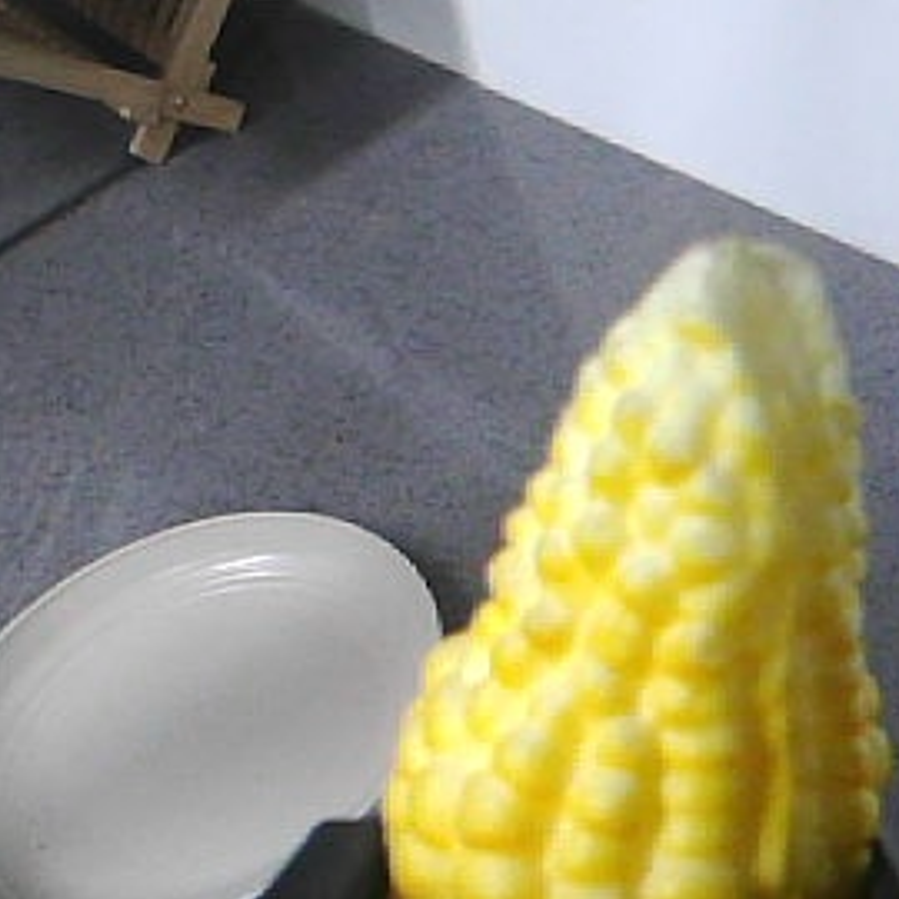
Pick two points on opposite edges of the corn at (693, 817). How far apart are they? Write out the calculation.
Actual size ≈ 3.3 cm
Edges: (382, 806), (875, 825)
Size in the image = √((875 - 382)² + (825 - 806)²) = 493 px
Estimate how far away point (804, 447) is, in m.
0.10
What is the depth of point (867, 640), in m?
0.60
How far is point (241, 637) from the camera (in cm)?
66.2
